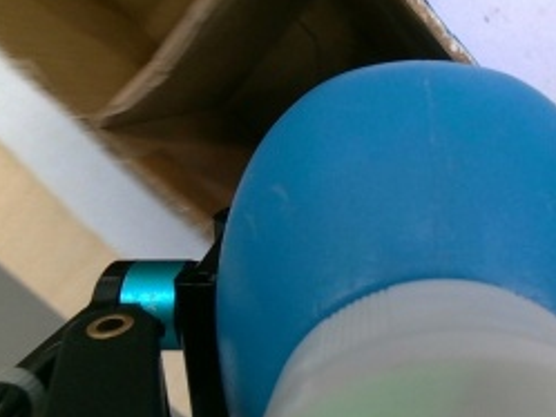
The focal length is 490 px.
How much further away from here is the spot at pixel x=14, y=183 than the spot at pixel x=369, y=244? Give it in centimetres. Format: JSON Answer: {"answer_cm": 29.1}
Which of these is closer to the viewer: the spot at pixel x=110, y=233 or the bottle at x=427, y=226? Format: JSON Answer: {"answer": "bottle at x=427, y=226"}
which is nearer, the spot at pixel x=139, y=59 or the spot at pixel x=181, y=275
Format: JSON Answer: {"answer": "spot at pixel x=181, y=275"}
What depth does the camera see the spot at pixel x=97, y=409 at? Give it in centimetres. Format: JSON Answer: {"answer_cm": 7.0}
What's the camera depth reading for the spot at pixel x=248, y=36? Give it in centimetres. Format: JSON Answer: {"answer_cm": 22.5}
